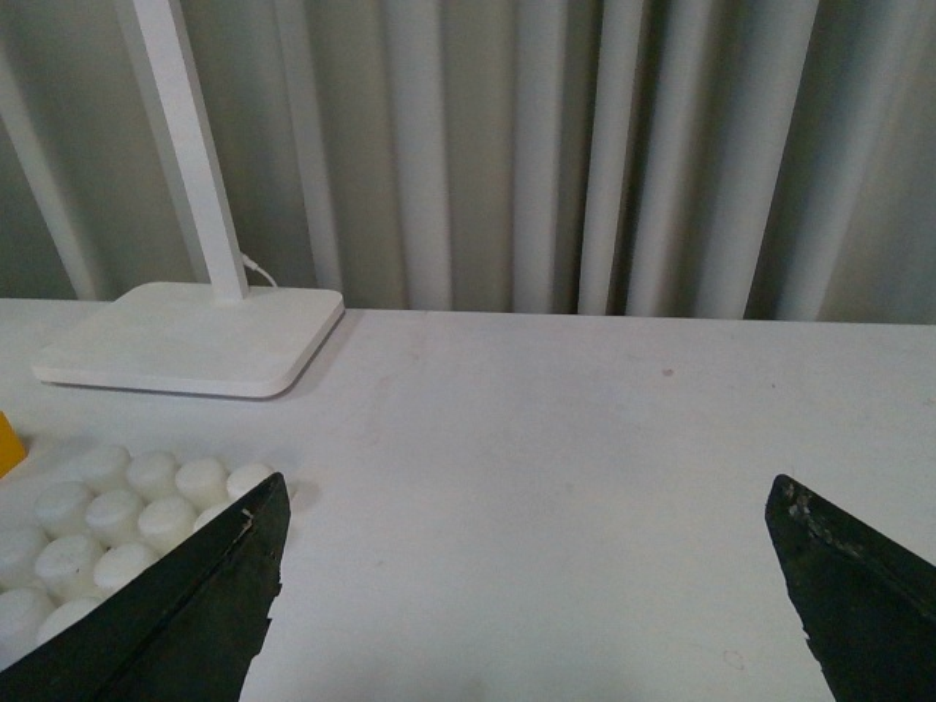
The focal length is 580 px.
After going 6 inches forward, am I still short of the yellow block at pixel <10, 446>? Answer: Yes.
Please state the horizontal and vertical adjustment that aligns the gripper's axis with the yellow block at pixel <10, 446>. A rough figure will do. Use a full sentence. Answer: The in-plane displacement from the gripper axis to the yellow block at pixel <10, 446> amounts to 12 inches left and 6 inches down.
